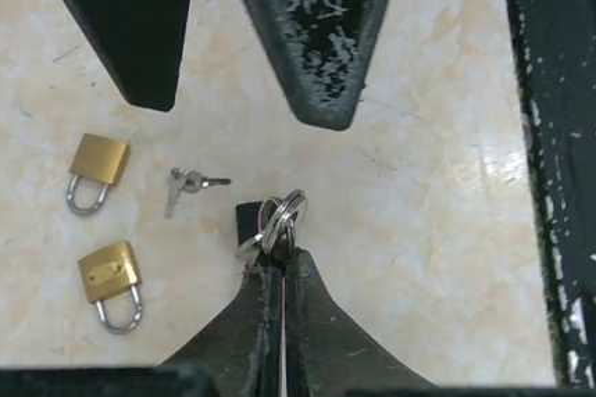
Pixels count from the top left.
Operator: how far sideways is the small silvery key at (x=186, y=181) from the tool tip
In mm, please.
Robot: The sideways correction needed to align the end effector with the small silvery key at (x=186, y=181) is 68 mm left.
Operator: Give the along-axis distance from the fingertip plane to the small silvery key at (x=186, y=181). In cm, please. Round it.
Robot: The fingertips would draw even with the small silvery key at (x=186, y=181) after a forward move of 19 cm.
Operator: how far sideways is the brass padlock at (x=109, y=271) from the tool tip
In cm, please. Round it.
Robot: The left-right offset of the brass padlock at (x=109, y=271) with respect to the end effector is 12 cm left.
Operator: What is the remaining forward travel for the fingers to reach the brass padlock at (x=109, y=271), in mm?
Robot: Counting only the direction the gripper points, the brass padlock at (x=109, y=271) is ahead of the jaw tips by 132 mm.
